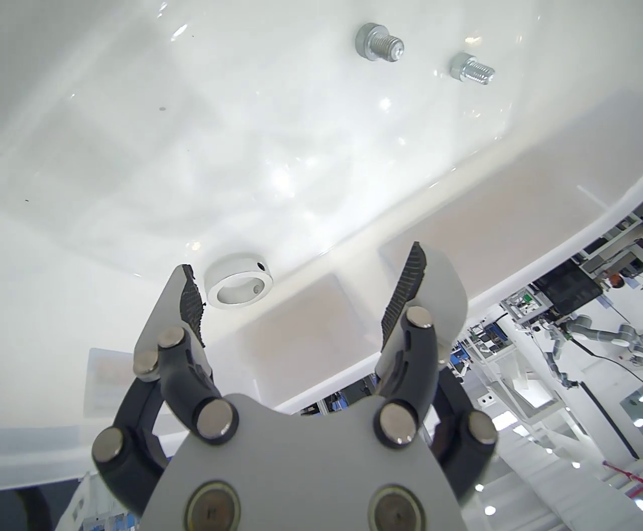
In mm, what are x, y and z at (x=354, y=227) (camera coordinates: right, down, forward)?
(38, -25, 204)

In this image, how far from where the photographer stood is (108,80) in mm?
80

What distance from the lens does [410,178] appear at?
0.601 ft

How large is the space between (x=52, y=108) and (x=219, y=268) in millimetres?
116

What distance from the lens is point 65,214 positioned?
0.108m

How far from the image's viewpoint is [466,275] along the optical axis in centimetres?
20.2

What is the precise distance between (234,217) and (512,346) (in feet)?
24.028

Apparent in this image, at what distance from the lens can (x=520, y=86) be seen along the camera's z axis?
153mm

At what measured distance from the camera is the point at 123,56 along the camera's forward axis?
0.253 feet

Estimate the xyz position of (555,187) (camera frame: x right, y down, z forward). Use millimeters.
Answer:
(223, -62, 199)

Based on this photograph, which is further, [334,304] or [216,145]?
[334,304]

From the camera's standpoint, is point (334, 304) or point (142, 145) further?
point (334, 304)

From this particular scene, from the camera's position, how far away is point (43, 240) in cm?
11.3

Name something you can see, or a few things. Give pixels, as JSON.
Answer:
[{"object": "metal ring", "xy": [240, 279]}, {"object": "clear plastic tray", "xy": [527, 166]}]

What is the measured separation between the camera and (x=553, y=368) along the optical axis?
3.552 m

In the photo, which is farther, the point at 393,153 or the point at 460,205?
the point at 460,205

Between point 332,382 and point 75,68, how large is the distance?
0.248m

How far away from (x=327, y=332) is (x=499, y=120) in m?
0.225
